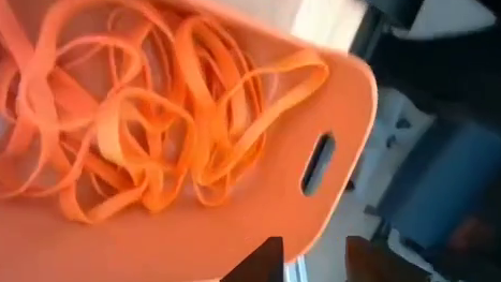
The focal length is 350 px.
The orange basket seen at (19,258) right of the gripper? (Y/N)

N

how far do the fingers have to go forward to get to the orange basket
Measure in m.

0.006

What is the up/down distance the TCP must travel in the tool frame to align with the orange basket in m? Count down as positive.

+0.006

